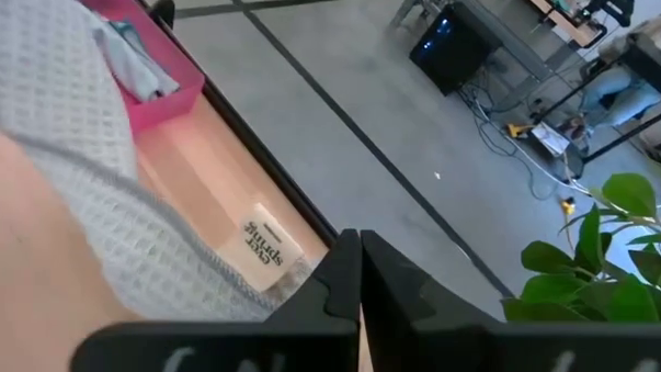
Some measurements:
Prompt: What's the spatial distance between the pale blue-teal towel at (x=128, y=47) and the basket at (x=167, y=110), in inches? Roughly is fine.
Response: The 3D distance between the pale blue-teal towel at (x=128, y=47) and the basket at (x=167, y=110) comes to 5 in.

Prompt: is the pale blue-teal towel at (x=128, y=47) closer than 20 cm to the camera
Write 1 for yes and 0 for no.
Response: 0

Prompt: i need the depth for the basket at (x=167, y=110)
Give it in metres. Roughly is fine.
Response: The basket at (x=167, y=110) is at a depth of 0.52 m.

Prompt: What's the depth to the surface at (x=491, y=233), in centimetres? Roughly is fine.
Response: The surface at (x=491, y=233) lies at roughly 200 cm from the camera.

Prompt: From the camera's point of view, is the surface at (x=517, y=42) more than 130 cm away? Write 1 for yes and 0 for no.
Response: 1

